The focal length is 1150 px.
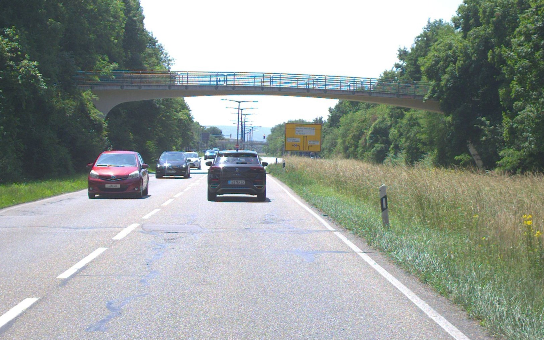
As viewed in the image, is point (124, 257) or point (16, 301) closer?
point (16, 301)

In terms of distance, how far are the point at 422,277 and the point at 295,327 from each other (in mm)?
4248

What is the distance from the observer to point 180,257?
636 inches

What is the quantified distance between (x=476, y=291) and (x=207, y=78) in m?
68.9

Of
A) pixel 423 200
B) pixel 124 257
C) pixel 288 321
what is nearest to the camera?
pixel 288 321

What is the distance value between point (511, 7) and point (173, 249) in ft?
172

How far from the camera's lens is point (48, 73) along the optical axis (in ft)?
158

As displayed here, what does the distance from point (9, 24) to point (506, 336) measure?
147 ft

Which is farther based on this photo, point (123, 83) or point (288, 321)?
point (123, 83)

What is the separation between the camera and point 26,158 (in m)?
50.4

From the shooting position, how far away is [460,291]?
39.2 feet

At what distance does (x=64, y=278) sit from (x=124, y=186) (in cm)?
2321

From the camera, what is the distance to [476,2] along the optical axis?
248 feet

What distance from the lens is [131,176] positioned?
3631cm

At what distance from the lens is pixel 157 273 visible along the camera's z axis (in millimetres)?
13990

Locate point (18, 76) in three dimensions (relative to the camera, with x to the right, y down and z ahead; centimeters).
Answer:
(-1065, -391, 4801)

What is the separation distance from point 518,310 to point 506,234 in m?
6.27

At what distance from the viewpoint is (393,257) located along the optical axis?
16.3 metres

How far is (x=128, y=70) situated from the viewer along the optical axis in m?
78.9

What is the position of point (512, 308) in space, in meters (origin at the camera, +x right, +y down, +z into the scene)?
(2.13, 1.21, 10.17)

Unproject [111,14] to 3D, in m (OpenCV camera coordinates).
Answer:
(-9.80, -9.42, 69.84)

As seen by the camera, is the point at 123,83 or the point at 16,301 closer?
the point at 16,301

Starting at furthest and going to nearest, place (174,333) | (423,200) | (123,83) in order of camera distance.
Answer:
(123,83) → (423,200) → (174,333)
